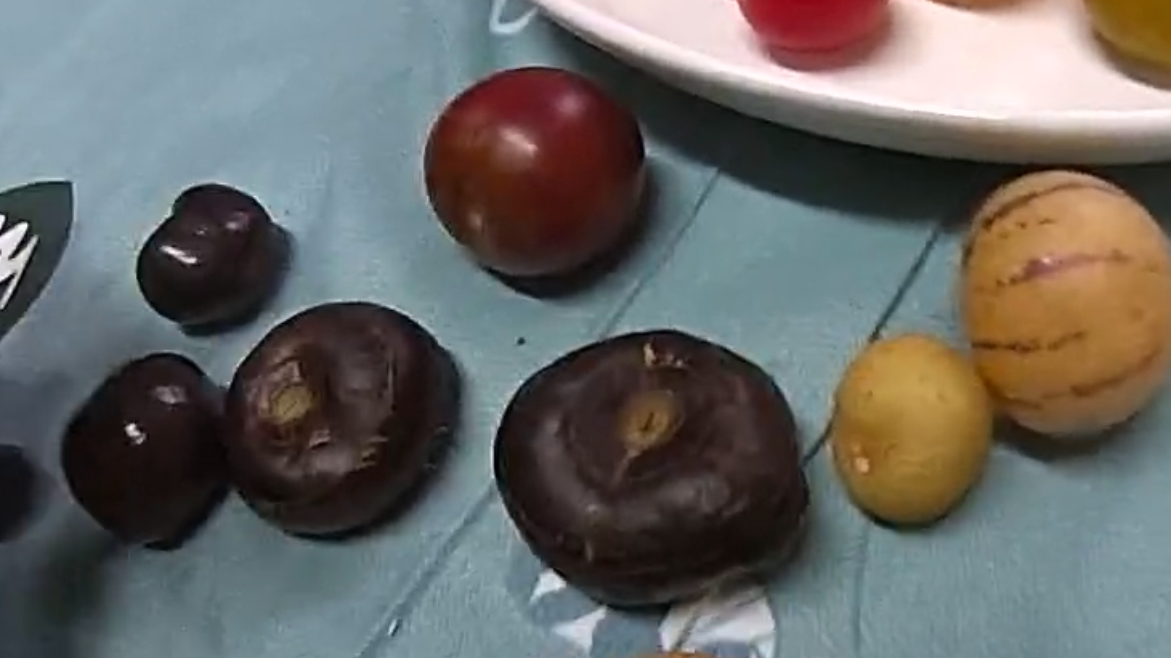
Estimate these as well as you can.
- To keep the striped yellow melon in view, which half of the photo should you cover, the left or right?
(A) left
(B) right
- (A) left
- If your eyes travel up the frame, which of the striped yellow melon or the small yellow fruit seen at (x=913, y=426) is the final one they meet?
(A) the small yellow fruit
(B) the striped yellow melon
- (B) the striped yellow melon
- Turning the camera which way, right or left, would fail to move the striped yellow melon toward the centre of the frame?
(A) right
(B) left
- (B) left
